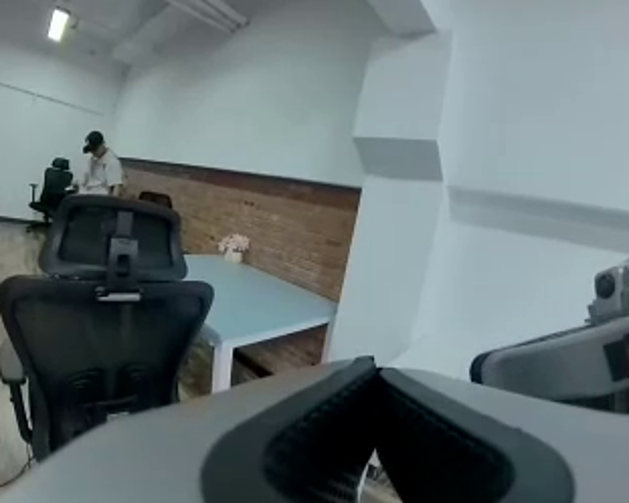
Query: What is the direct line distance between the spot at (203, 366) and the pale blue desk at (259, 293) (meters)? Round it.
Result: 0.96
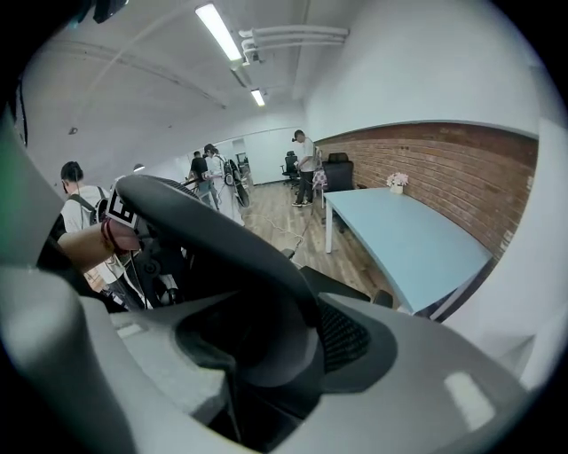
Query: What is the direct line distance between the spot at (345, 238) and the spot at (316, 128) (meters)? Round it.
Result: 3.48
